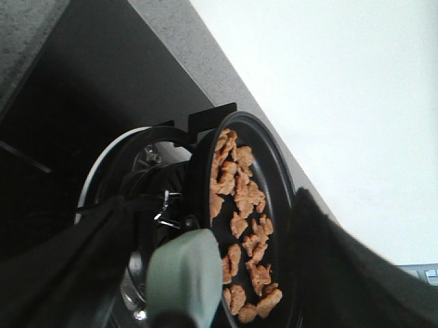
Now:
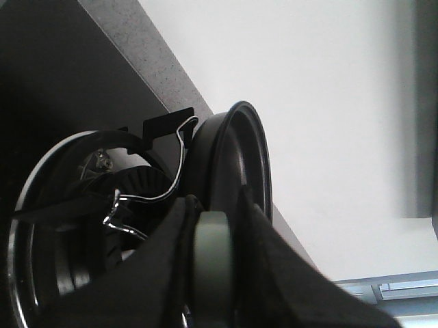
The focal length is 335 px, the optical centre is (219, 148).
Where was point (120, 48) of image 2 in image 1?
[167, 42]
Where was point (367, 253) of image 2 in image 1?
[413, 241]
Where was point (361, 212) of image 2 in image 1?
[409, 200]
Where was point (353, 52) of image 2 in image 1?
[407, 37]
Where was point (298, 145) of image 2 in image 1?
[343, 132]
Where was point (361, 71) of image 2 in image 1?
[414, 57]
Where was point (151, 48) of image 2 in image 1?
[196, 40]
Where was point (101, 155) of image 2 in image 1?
[151, 150]
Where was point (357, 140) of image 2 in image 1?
[408, 127]
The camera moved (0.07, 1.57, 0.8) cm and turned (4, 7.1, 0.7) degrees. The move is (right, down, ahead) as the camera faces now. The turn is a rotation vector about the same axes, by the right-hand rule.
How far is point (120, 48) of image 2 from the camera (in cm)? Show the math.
In image 1: (167, 42)
Lens distortion: small
Without the rotation = (167, 42) rotated by (-4, -7.1, -0.7) degrees = (124, 66)
Shift in y = 66 − 48 = 18 px
Pixels from centre = 66 − 148 = -82 px
Depth = (focal length × move down − pixels from centre × move ahead) / shift = (335 × 1.57 − (-82) × 0.8) / 18 = (525.95 − (-65.6)) / 18 = 591.55 / 18 = 32.9 cm
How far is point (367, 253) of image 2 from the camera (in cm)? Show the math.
In image 1: (413, 241)
Lens distortion: small
Without the rotation = (413, 241) rotated by (-4, -7.1, -0.7) degrees = (366, 258)
Shift in y = 258 − 253 = 5 px, too small to triangulate
Depth ≈ 94.0 cm
